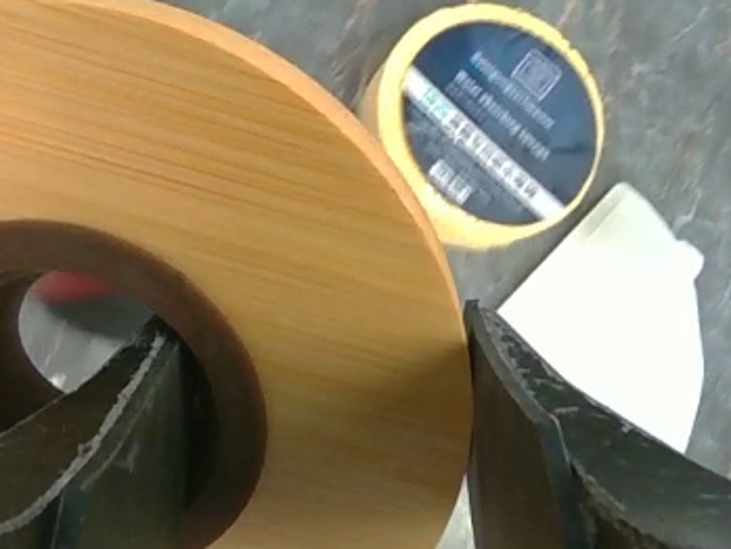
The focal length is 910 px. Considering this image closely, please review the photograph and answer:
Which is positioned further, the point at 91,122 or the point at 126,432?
the point at 91,122

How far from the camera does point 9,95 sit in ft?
0.357

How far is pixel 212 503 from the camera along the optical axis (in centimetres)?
13.5

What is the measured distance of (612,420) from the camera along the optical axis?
0.096 m

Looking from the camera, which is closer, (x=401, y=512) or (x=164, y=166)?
(x=164, y=166)

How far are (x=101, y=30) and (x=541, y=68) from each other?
1.061 ft

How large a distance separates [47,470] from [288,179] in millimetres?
50

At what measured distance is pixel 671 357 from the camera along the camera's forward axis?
0.441 metres

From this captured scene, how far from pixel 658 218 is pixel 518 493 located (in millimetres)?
385

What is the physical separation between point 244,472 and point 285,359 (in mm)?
19

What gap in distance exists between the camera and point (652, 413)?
434mm

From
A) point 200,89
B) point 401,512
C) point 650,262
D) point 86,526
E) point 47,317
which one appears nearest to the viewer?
point 86,526

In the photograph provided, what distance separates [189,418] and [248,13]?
0.318 meters

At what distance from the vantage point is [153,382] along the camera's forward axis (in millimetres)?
105

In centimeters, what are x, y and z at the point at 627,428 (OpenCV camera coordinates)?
(2.6, 1.5, 9.3)

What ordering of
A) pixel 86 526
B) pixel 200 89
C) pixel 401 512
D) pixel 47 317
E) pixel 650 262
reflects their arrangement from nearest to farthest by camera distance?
pixel 86 526, pixel 200 89, pixel 401 512, pixel 47 317, pixel 650 262

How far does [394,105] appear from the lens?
1.248 ft

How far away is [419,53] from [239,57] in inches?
11.37

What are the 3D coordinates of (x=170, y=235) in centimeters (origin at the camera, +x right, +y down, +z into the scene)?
(-2.6, -0.5, 11.8)

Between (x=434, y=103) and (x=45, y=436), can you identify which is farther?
(x=434, y=103)

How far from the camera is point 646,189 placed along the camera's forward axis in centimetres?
45.9

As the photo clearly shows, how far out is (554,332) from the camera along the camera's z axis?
42.8 cm

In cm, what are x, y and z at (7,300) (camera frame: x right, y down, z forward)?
(-5.9, 0.4, 14.7)
